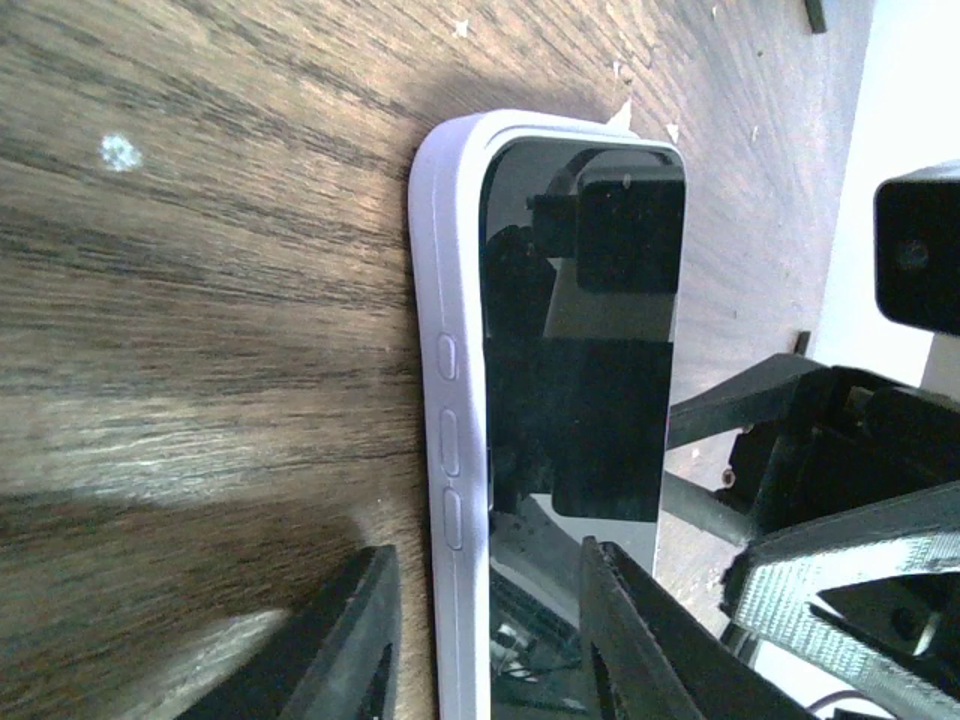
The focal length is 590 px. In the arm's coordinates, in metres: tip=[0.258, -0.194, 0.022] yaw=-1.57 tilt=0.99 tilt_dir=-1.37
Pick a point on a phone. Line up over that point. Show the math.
Phone: at (548, 218)
Where the gripper would land: (454, 565)
Gap right in the image ≈ 0.019 m
Gap up in the image ≈ 0.056 m
Image right, in the arm's axes = (cos(yaw), sin(yaw)) = (cos(-1.57), sin(-1.57)) = (0.001, -1.000)
Image up, in the arm's axes = (-sin(yaw), cos(yaw)) = (1.000, 0.001)
Move = gap right × image right + gap up × image up = 0.019 × (0.001, -1.000) + 0.056 × (1.000, 0.001) = (0.056, -0.019) m
Goal = tip + move = (0.258, -0.194) + (0.056, -0.019) = (0.314, -0.213) m
Length of the move = √(0.056² + (-0.019)²) = 0.059 m
Lined up before the move (within 0.02 m)? 0.059 ≥ 0.02, so no
